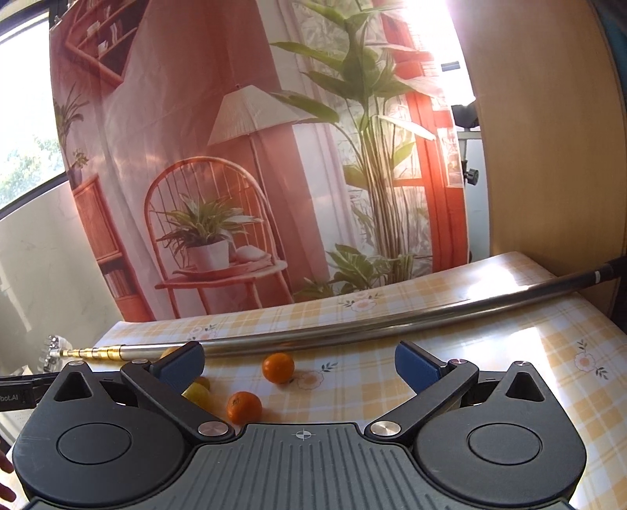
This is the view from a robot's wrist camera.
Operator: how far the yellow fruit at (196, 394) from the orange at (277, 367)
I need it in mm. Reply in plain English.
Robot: Somewhere around 99 mm.
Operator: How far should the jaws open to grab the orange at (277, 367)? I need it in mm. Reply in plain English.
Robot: roughly 38 mm
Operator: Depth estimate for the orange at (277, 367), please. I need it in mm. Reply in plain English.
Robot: I'd estimate 327 mm.
